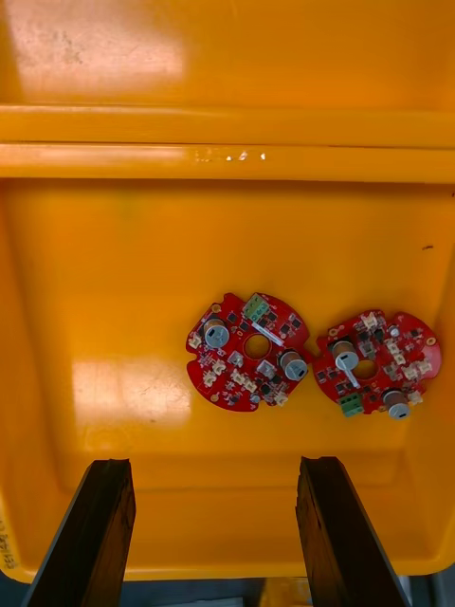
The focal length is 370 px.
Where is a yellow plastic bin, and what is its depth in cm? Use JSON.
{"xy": [329, 163], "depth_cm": 17.1}
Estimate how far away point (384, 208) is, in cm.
24.3
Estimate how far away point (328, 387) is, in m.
0.29
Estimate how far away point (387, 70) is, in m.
0.21
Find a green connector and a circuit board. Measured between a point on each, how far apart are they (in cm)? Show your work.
Green connector: at (256, 306), depth ~ 25.8 cm
Circuit board: at (222, 367), depth ~ 26.9 cm
Gap across the image ~ 5.0 cm
Depth gap = 26.9 - 25.8 = 1.1 cm
Total distance = sqrt(gap across the image**2 + depth gap**2) = sqrt(5.0**2 + 1.1**2) = 5.1 cm
